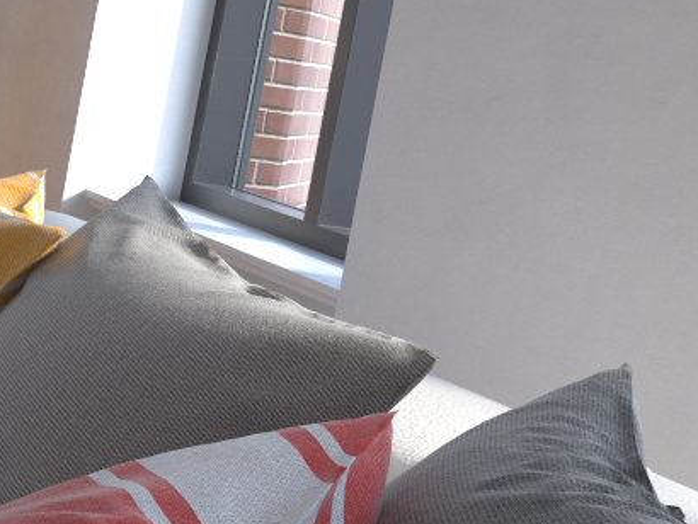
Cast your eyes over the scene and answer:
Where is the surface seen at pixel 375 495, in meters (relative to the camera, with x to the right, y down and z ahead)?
(0.01, 0.13, 0.83)

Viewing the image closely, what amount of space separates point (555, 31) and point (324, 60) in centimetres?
145

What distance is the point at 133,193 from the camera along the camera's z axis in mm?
1510

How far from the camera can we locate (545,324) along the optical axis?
2385 mm

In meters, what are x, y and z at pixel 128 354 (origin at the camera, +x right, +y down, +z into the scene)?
(-0.17, 0.07, 1.20)

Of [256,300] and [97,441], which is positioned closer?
[97,441]

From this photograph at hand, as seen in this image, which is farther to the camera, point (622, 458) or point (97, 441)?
point (97, 441)

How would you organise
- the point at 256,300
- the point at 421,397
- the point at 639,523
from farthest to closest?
the point at 421,397
the point at 256,300
the point at 639,523

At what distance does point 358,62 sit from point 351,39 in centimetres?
6

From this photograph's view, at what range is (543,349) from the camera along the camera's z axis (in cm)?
238

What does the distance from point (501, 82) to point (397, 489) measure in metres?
1.71

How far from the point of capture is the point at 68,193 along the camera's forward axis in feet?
12.8

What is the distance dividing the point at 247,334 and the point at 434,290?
145 centimetres

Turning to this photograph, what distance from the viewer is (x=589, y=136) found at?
234 centimetres

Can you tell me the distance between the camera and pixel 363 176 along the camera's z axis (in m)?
2.82

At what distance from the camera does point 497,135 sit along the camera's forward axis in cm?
251

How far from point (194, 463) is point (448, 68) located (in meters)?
1.92

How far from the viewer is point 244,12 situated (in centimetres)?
403

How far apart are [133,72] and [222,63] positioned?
243 mm

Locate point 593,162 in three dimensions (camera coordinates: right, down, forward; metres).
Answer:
(0.37, -0.15, 2.32)

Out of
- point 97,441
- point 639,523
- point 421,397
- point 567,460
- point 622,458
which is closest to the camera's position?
point 639,523

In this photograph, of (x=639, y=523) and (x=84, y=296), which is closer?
(x=639, y=523)

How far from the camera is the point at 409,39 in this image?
274 cm
